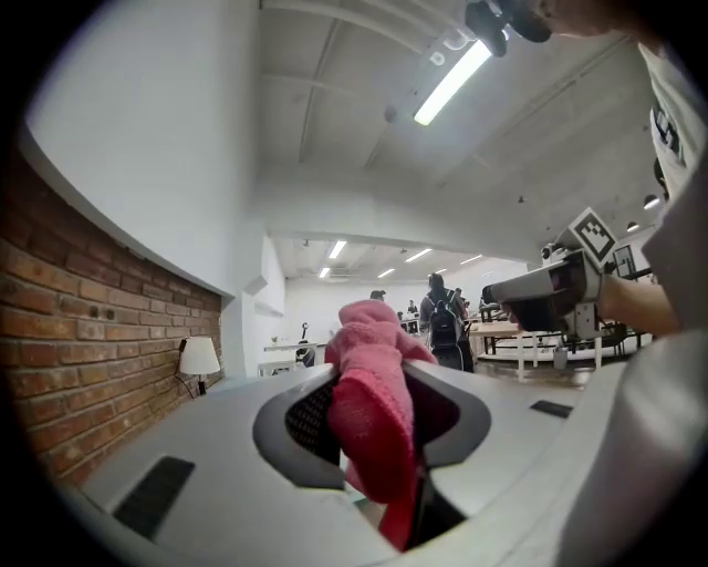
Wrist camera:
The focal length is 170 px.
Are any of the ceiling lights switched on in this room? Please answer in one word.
Yes

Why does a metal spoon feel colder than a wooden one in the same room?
Metal conducts heat away from your hand faster than wood does.

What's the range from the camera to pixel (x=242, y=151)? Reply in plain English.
Estimated at 0.97 m.

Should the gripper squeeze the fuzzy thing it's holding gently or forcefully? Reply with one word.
Gently

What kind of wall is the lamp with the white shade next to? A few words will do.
A brick wall

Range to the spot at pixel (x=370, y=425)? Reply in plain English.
Looks like 0.07 m.

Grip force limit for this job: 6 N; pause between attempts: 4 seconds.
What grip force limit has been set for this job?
The grip force limit is 6 N.

